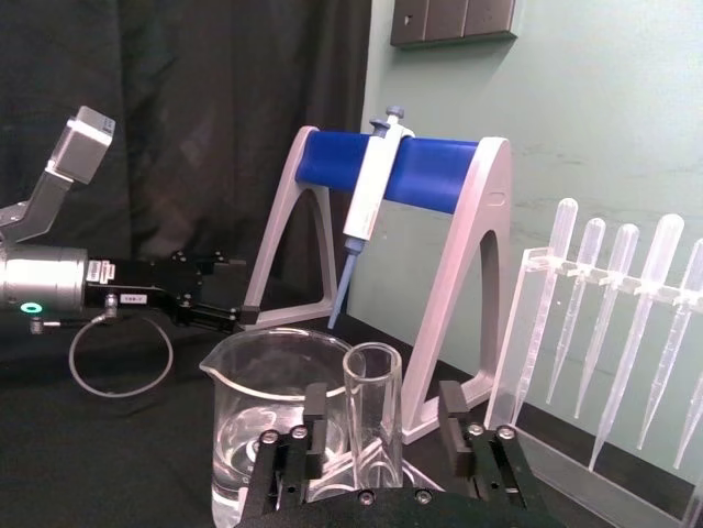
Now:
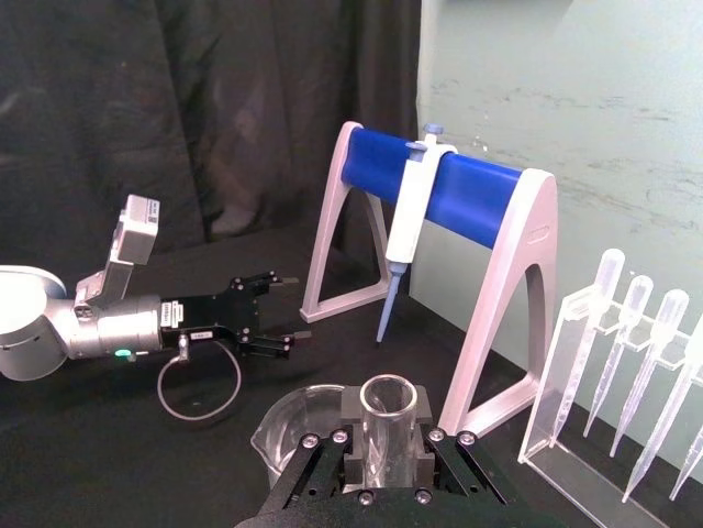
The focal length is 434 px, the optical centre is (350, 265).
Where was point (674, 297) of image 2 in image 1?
[627, 229]
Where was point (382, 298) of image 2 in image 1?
[326, 315]
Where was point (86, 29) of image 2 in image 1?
[37, 17]
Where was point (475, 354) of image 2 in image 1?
[437, 319]
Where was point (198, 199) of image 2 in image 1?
[130, 214]
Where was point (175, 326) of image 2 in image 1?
[103, 282]
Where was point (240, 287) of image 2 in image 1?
[182, 259]
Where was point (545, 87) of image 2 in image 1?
[476, 137]
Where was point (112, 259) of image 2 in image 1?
[49, 170]
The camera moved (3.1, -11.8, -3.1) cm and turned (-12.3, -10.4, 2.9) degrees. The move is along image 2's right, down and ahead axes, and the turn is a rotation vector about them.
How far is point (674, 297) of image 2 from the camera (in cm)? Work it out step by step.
Same point in image 1: (627, 229)
Lens distortion: small
With the camera's turn undone = (627, 229) rotated by (12.3, 10.4, -2.9) degrees = (768, 99)
Parallax in y = 99 - 297 = -198 px
Pixels from centre = 99 - 265 = -166 px
Depth = (focal length × move down - pixels from centre × move ahead) / parallax = (434 × (-11.8) - (-166) × (-3.1)) / (-198) = (-5121.2 - 514.6) / (-198) = -5635.8 / (-198) = 28.5 cm
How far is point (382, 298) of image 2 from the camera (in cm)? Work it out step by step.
Same point in image 1: (326, 315)
Lens distortion: small
With the camera's turn undone = (326, 315) rotated by (12.3, 10.4, -2.9) degrees = (406, 220)
Parallax in y = 220 - 298 = -78 px
Pixels from centre = 220 - 265 = -45 px
Depth = (focal length × move down - pixels from centre × move ahead) / parallax = (434 × (-11.8) - (-45) × (-3.1)) / (-78) = (-5121.2 - 139.5) / (-78) = -5260.7 / (-78) = 67.4 cm
